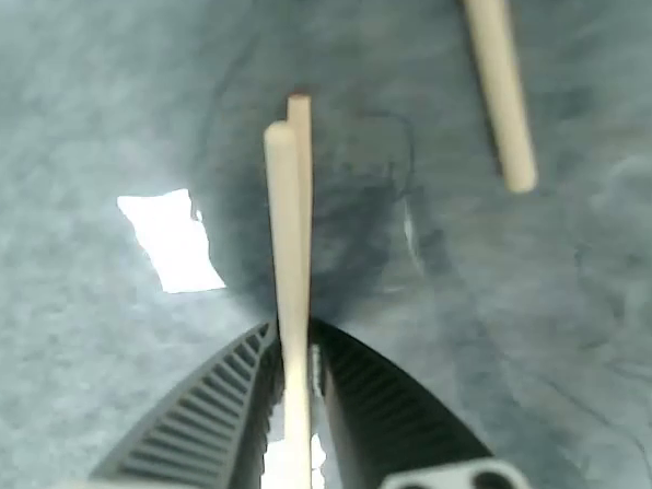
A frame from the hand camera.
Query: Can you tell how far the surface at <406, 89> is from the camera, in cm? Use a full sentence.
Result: From the lens, the surface at <406, 89> is about 9.8 cm away.
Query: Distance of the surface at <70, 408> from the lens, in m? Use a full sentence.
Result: The camera is separated from the surface at <70, 408> by 0.135 m.
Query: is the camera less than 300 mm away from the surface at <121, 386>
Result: yes
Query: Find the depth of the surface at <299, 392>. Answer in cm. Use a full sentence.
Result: Seen from the camera, the surface at <299, 392> lies at a depth of 12.3 cm.
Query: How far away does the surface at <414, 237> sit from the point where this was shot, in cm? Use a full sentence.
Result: Along the camera's viewing axis, the surface at <414, 237> is 11.5 cm out.
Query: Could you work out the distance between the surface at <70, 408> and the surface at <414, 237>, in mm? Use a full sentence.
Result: The vector from the surface at <70, 408> to the surface at <414, 237> has a length of 104 mm.
